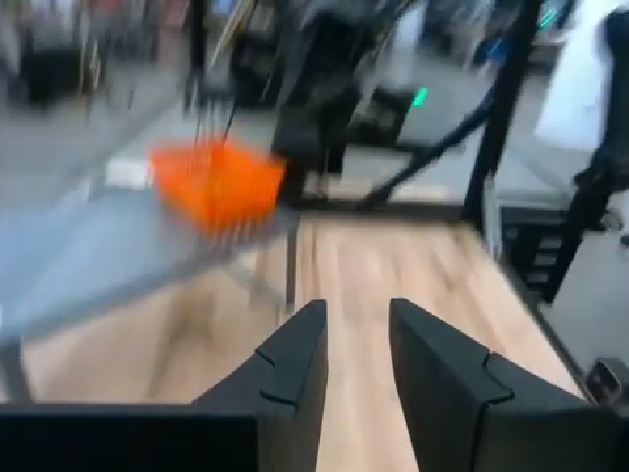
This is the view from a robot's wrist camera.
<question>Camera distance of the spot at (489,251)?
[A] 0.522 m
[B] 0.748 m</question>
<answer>B</answer>
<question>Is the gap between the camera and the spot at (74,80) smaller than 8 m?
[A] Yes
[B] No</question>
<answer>A</answer>
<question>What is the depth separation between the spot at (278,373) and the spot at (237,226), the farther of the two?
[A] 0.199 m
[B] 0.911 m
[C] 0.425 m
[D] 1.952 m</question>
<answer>C</answer>
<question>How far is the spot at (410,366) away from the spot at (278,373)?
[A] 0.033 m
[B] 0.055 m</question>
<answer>A</answer>
